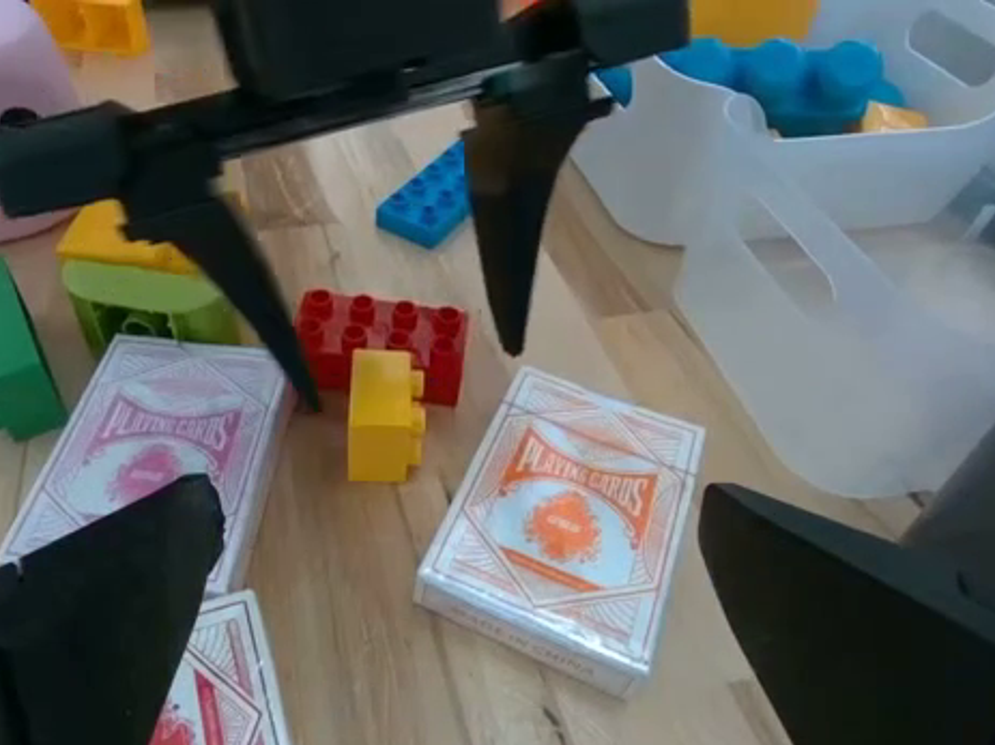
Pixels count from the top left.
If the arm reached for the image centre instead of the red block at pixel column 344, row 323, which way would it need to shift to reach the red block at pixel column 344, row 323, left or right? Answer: Left
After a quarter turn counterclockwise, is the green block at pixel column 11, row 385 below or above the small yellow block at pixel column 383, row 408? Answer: Below
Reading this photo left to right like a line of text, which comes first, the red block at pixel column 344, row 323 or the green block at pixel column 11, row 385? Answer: The green block
